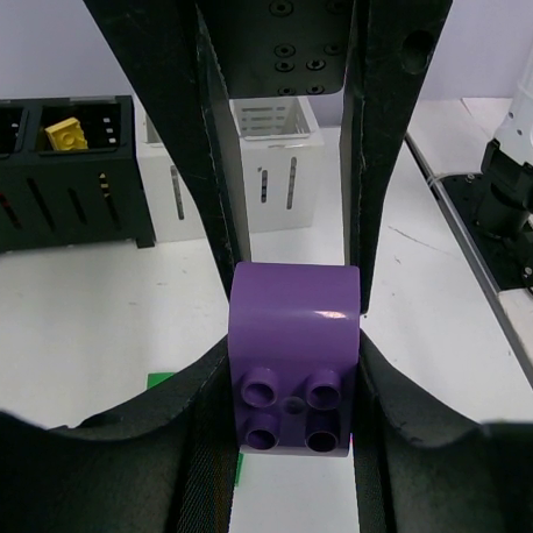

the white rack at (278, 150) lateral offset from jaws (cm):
3.7 to the left
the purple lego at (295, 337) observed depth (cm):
10.9
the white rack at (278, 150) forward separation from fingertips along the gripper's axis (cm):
31.9
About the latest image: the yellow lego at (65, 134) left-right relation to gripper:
left
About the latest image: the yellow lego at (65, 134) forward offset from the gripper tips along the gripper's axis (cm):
32.7
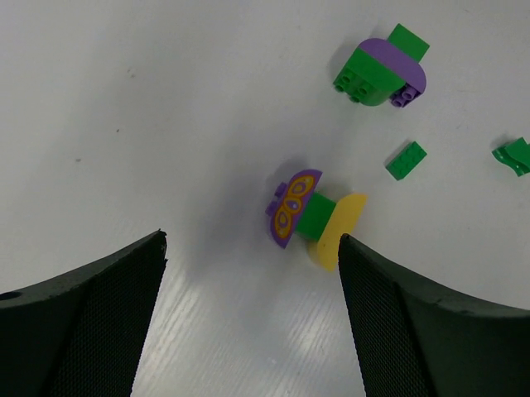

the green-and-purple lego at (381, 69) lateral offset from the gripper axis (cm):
9.5 to the right
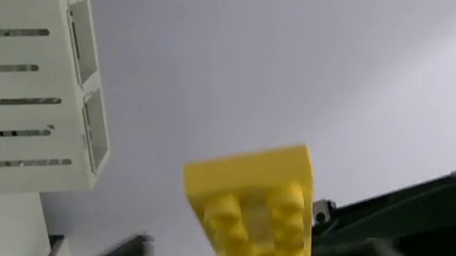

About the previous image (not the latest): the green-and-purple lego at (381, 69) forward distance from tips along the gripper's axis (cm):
15.8
